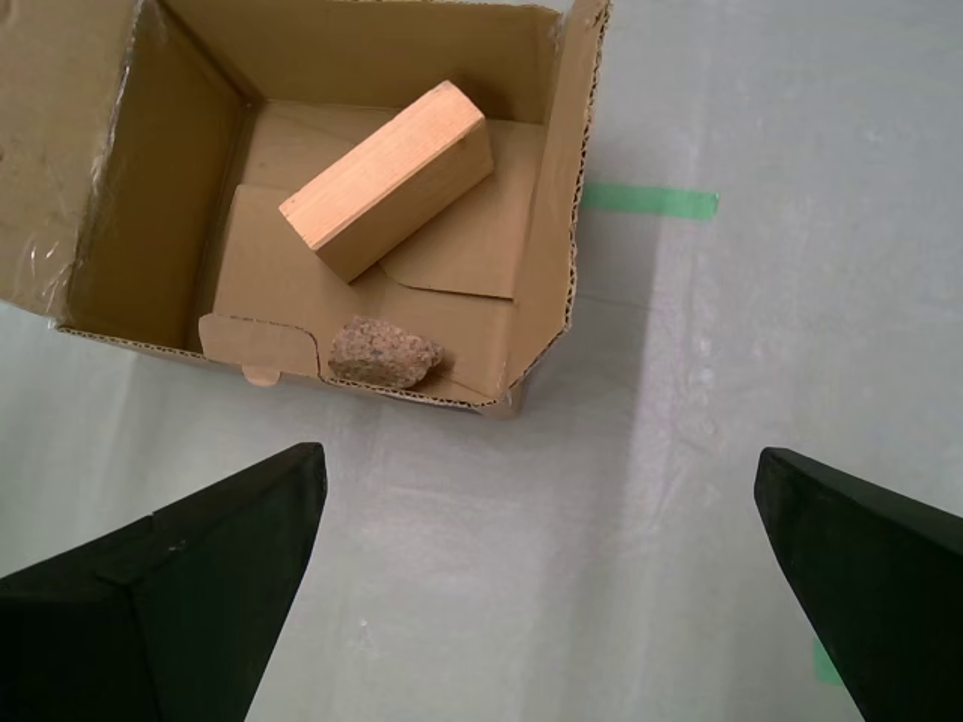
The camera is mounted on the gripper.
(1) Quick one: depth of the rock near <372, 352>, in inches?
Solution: about 13.9 inches
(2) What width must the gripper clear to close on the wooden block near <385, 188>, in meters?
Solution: about 0.063 meters
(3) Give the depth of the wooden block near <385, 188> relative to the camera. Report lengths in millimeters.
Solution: about 331 millimeters
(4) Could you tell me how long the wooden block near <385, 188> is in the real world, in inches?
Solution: about 4.8 inches
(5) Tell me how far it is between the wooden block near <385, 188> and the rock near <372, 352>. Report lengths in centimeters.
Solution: about 9.6 centimeters
